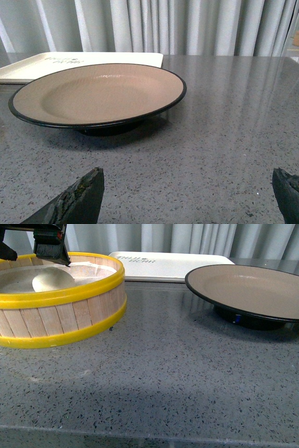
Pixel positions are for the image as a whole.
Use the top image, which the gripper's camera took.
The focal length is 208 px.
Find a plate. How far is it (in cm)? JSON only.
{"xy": [99, 94], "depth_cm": 33.2}
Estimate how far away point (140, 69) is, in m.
0.362
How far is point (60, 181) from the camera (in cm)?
19.5
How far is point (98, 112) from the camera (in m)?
0.289
